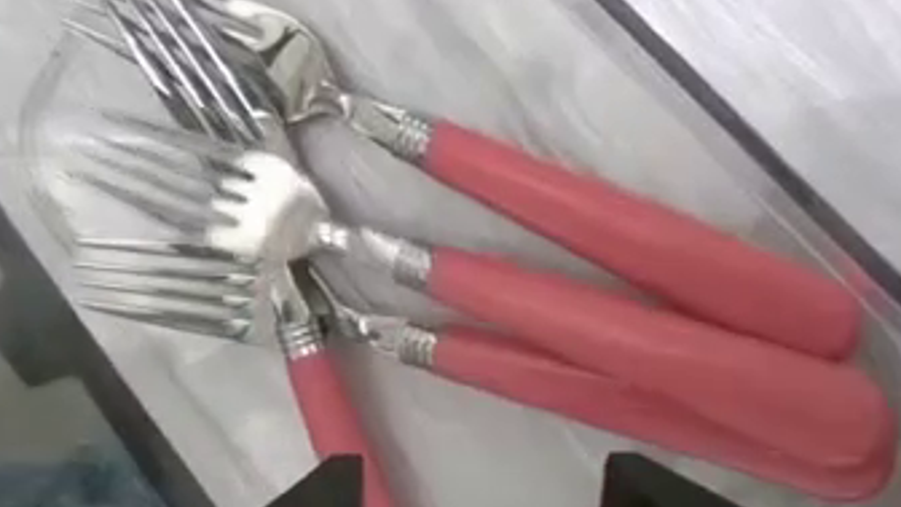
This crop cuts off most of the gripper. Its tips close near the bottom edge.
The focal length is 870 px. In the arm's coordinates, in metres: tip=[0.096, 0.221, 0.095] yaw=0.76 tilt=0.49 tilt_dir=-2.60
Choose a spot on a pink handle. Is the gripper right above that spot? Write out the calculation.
Pink handle: pixel (749, 291)
Where the gripper would land: (644, 324)
Error right in the picture ≈ 0.020 m
Error up in the picture ≈ 0.010 m
Picture right, in the arm's axes = (cos(yaw), sin(yaw)) = (cos(0.76), sin(0.76)) = (0.725, 0.689)
Picture up, in the arm's axes = (-sin(yaw), cos(yaw)) = (-0.689, 0.725)
Move = error right × picture right + error up × picture up = 0.020 × (0.725, 0.689) + 0.010 × (-0.689, 0.725) = (0.008, 0.021) m
New position = tip + move = (0.096, 0.221) + (0.008, 0.021) = (0.104, 0.242) m
Length of the move = √(0.008² + 0.021²) = 0.022 m
Lined up (within 0.02 m)? 0.022 ≥ 0.02, so no
